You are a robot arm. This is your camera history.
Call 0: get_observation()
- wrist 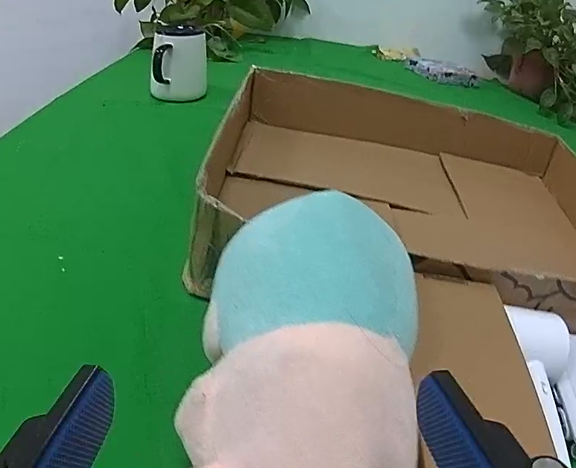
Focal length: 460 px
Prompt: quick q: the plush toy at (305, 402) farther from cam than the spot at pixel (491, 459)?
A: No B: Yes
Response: B

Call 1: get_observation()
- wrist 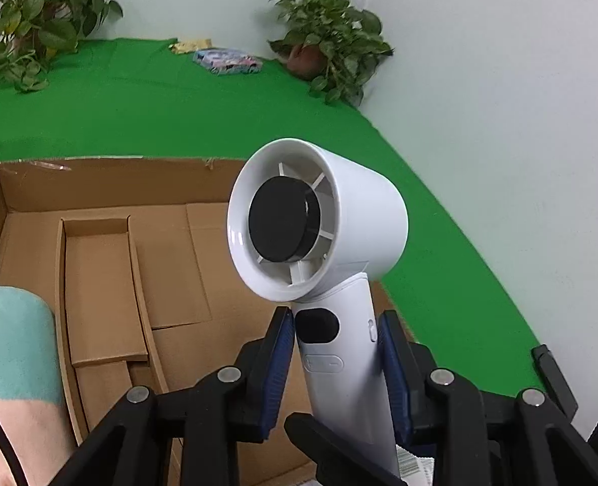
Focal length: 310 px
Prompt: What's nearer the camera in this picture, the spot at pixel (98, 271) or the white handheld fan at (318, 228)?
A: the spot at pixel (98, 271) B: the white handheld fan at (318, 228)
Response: B

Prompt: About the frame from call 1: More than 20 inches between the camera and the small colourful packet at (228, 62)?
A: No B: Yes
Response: B

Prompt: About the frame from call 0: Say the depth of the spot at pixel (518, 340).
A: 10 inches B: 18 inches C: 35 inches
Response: A

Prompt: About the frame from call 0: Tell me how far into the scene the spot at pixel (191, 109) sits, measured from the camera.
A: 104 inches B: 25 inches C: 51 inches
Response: B

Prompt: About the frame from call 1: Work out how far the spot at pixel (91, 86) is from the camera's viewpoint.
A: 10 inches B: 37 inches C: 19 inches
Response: C

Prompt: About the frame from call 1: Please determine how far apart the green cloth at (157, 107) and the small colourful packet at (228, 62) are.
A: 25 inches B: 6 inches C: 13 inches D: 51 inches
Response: C

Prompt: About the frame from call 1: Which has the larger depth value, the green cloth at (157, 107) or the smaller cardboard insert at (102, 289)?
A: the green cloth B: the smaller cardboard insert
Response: A

